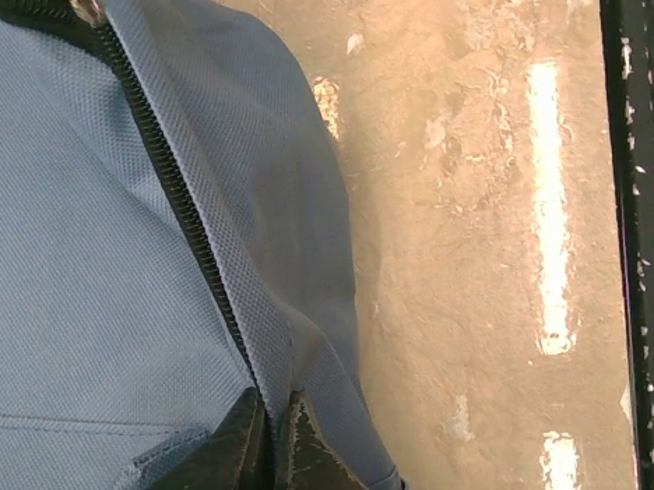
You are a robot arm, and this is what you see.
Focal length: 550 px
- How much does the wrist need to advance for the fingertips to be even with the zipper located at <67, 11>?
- Estimated 6.7 cm.
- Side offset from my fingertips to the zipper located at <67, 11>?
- It's 5.2 cm left.
